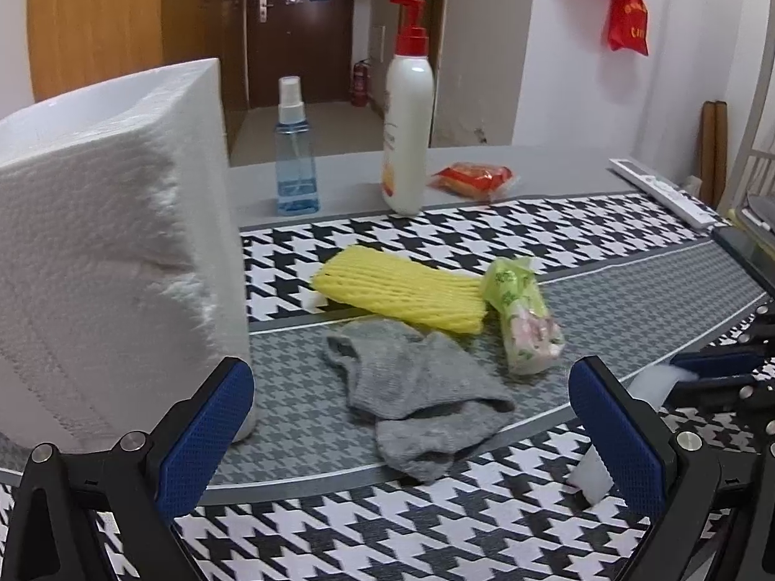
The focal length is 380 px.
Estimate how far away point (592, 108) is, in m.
1.433
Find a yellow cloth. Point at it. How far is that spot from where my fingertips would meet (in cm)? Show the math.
Where the fingertips would meet: pixel (409, 346), depth ≈ 13.1 cm
Yellow cloth: pixel (377, 282), depth ≈ 24.8 cm
Forward = object depth - fingertip depth = 24.8 - 13.1 = 11.7 cm
Right of the fingertips ≈ -2.1 cm
Down from the fingertips ≈ -1.2 cm
Total distance = √(forward² + right² + down²) = √(11.7² + (-2.1)² + (-1.2)²) = 11.9 cm
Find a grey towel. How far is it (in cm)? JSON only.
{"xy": [432, 400], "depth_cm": 18.0}
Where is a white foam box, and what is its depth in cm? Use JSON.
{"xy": [108, 201], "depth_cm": 8.2}
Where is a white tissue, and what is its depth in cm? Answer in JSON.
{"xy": [653, 385], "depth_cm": 16.8}
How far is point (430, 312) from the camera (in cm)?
22.9
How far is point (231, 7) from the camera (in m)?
2.218
